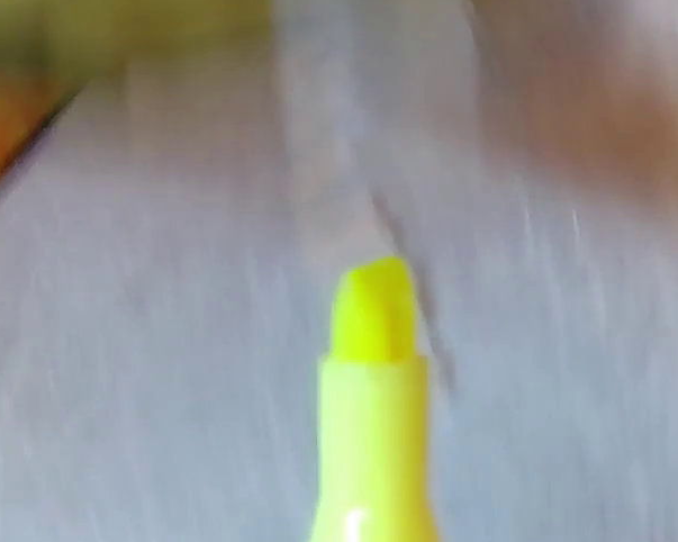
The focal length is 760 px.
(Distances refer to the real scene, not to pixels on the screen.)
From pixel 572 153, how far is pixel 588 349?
0.321 ft

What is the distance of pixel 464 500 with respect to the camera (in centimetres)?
22.7

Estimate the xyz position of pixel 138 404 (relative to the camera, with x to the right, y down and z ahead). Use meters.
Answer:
(-0.088, 0.057, 0.321)

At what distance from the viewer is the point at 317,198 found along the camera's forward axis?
35.5cm

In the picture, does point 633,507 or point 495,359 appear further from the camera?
point 495,359

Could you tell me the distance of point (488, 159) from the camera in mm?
323

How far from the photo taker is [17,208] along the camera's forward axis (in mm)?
510

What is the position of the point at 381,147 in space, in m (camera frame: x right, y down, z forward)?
(0.020, -0.059, 0.359)

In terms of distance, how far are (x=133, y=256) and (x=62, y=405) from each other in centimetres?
9.0

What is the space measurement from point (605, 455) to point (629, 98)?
0.561 feet

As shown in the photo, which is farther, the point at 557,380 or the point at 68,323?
the point at 68,323

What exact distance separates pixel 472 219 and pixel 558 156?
47 mm

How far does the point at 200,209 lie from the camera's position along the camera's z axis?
0.393 meters

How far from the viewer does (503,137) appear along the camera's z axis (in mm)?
327

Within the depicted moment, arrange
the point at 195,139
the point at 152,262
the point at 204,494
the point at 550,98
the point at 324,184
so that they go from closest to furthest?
the point at 204,494 < the point at 550,98 < the point at 324,184 < the point at 152,262 < the point at 195,139

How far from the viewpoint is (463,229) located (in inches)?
11.84

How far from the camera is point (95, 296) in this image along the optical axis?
390 mm
